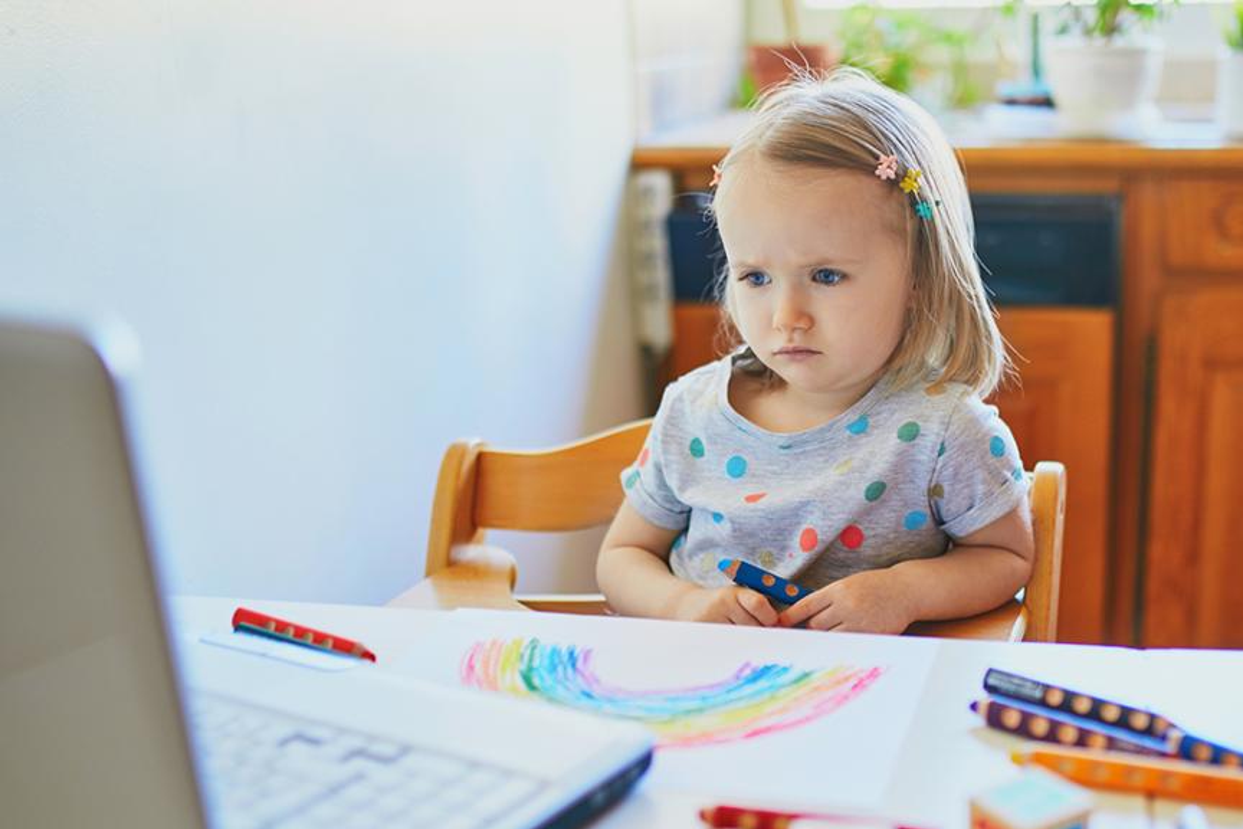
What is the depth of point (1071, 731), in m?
0.735
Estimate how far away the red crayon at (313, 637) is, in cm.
89.5
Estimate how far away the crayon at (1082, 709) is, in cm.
74.7
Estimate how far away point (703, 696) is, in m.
0.825
